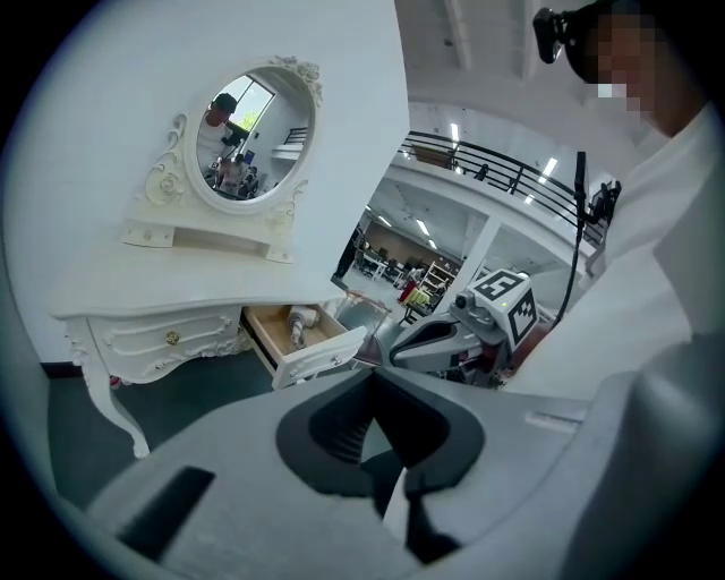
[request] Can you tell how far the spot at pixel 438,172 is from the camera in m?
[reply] It's roughly 2.47 m from the lens.
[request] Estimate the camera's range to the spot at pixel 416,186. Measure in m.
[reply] Around 2.74 m.
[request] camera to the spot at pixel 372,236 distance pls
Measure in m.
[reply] Close to 5.76 m.
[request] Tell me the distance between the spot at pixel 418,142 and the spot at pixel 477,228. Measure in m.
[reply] About 2.15 m apart.
